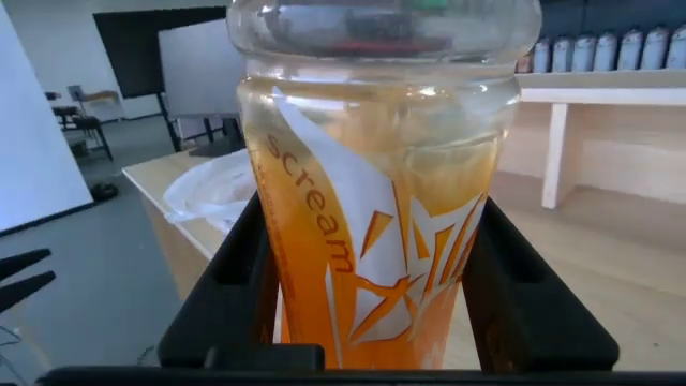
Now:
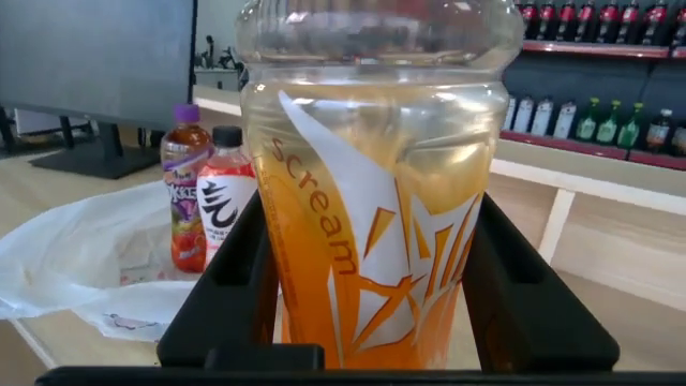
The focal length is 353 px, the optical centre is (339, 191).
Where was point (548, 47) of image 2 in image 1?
out of view
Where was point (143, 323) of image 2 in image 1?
hidden
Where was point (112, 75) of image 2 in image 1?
[230, 84]
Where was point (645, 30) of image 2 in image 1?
out of view
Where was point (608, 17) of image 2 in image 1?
out of view
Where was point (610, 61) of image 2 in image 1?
out of view
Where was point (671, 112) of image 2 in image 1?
out of view
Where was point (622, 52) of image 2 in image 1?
out of view
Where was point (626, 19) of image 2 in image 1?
out of view
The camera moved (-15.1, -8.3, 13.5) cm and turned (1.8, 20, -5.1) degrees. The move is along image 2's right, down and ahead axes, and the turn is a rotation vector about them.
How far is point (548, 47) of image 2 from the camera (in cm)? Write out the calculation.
Match in image 1: out of view, so can't triangulate
Depth by eye: about 161.2 cm
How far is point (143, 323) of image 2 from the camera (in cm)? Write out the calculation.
Match in image 1: hidden, so can't triangulate
Depth by eye: about 36.0 cm
